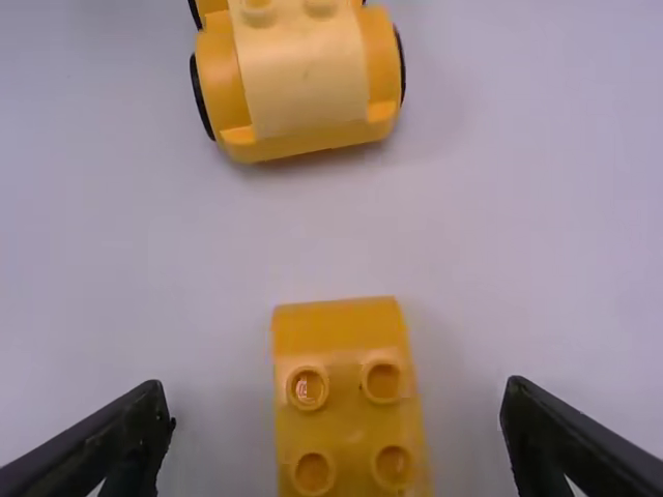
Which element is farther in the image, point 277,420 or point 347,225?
point 347,225

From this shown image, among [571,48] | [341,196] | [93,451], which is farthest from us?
[571,48]

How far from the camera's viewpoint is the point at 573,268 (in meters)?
0.121

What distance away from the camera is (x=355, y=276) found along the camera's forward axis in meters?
0.120

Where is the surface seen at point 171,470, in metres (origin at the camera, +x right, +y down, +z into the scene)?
(-0.041, 0.055, 0.101)

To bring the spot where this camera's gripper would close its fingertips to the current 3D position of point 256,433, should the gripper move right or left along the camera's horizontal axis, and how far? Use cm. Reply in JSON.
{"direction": "left", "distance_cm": 2.0}

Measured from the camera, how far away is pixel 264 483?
10.0 centimetres

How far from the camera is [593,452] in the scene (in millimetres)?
62

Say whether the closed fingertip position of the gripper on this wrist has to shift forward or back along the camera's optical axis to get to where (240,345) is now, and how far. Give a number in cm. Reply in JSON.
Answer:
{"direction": "forward", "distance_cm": 1.8}

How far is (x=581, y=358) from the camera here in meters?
0.111

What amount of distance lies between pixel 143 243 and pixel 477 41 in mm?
142

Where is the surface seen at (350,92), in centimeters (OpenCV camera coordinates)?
(0.5, -4.3, 10.8)

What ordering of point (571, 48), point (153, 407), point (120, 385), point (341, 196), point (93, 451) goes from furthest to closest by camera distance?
point (571, 48) → point (341, 196) → point (120, 385) → point (153, 407) → point (93, 451)

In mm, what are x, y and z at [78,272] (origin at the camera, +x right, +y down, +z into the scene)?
(-77, 6, 121)

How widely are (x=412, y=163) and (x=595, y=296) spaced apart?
0.068m

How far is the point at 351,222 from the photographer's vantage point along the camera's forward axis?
0.127 m

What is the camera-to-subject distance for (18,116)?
143 mm

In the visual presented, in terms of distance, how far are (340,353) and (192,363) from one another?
0.048 metres

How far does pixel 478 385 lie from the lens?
0.109 metres

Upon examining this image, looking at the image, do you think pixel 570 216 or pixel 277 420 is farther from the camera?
pixel 570 216

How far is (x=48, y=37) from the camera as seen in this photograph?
0.157 metres

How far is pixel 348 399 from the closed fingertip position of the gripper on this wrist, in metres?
0.012

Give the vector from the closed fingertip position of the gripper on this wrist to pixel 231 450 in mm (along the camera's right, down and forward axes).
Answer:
(-27, 16, 8)

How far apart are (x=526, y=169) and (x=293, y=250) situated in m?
0.081

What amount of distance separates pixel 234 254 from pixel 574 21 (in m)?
0.160

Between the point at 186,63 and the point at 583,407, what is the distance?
17.1 centimetres

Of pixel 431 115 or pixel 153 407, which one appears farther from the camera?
pixel 431 115
